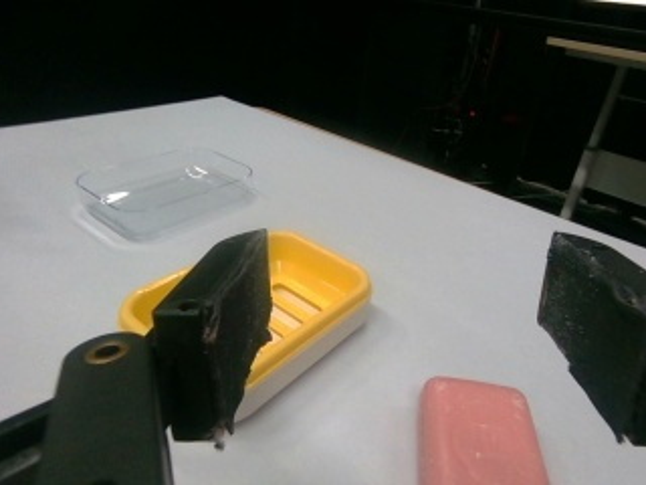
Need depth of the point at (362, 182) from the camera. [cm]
Estimated at 48.9 cm.

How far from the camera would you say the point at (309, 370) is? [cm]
Roughly 25.6 cm.

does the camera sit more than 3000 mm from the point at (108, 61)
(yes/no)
no

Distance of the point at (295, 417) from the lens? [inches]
I'd estimate 9.0 in.

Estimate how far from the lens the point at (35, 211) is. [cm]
Depth: 39.1 cm.

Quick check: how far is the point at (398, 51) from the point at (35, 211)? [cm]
Just about 155.6 cm.

